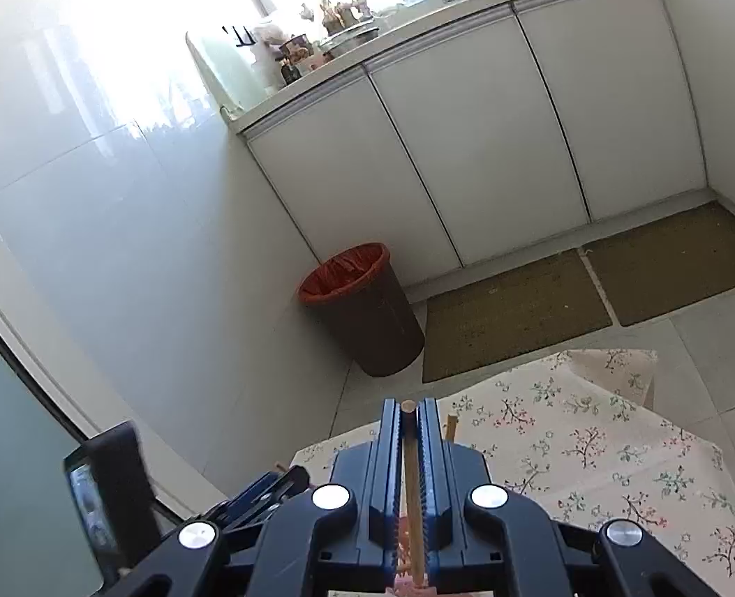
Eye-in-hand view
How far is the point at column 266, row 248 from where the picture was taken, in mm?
1124 millimetres
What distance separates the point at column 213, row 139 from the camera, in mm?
1029 millimetres
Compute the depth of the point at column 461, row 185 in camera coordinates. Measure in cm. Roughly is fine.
113 centimetres
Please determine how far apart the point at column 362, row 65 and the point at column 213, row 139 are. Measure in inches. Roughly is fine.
17 inches
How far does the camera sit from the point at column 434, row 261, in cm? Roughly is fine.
128 centimetres
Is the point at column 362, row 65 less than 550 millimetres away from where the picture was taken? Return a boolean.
False
